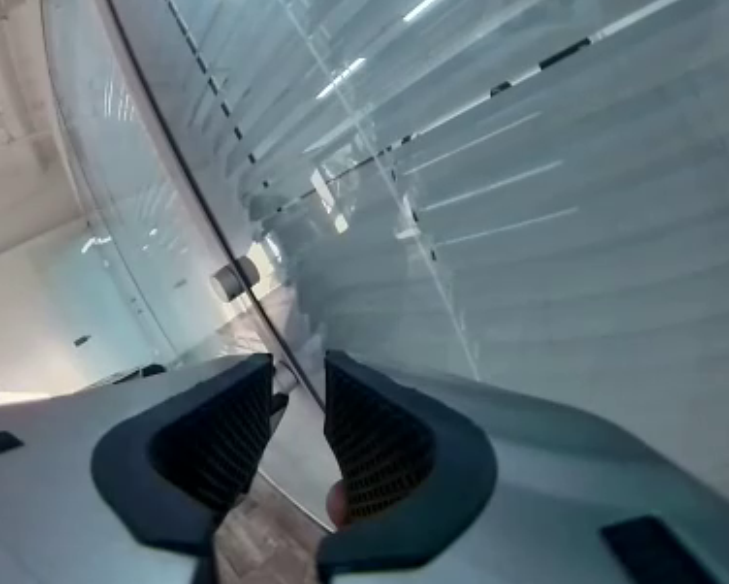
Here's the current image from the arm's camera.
How far does the spot at pixel (175, 138) sit from the spot at pixel (421, 239)?
(a) 5.3 inches (b) 8.9 inches
b

Could you estimate how far the spot at pixel (522, 165) is from the camera?
(a) 3.0 inches (b) 4.2 inches
b

depth of the spot at pixel (175, 138)
(a) 5.2 inches (b) 3.5 inches (c) 7.8 inches
c

Let me know the depth of the spot at pixel (316, 158).
(a) 4.1 inches (b) 2.7 inches (c) 1.8 inches (d) 6.3 inches
d

what's the real distance the spot at pixel (522, 165) to the spot at pixel (316, 158)
(a) 1.5 inches (b) 7.5 inches (c) 4.4 inches (d) 2.5 inches
c

The spot at pixel (78, 330) and the spot at pixel (421, 239): which one is nearer to the camera?
(a) the spot at pixel (421, 239) (b) the spot at pixel (78, 330)
a

